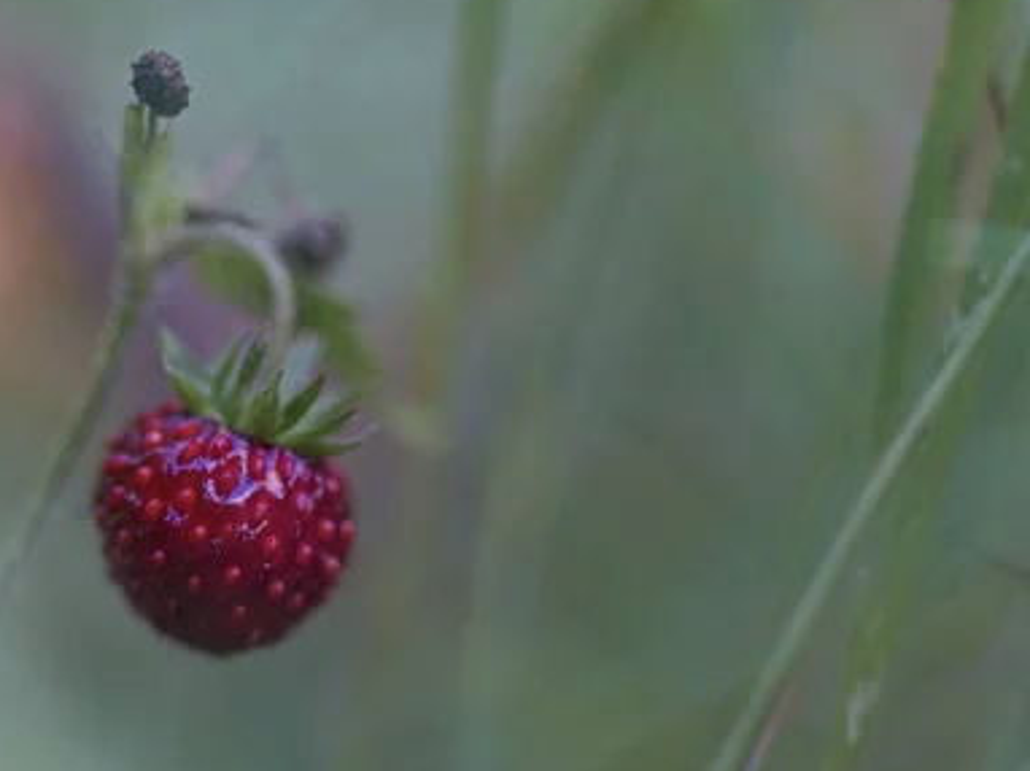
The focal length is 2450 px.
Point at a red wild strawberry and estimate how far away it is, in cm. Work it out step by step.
Location: (227, 505)
Edges: (211, 653), (246, 341)
Span in pixels = √((246 − 211)² + (653 − 341)²) = 314 px
Real span ≈ 1.4 cm
Distance from the camera = focal length × real span ÷ span in pixels = 2450 × 1.4 ÷ 314 = 10.9 cm
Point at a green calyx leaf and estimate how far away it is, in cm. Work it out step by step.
Location: (262, 403)
Edges: (160, 357), (365, 438)
Span in pixels = √((365 − 160)² + (438 − 357)²) = 220 px
Real span ≈ 1.0 cm
Distance from the camera = focal length × real span ÷ span in pixels = 2450 × 1.0 ÷ 220 = 11.1 cm
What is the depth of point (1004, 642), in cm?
12.9
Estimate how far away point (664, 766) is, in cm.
14.1
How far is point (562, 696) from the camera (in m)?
0.153
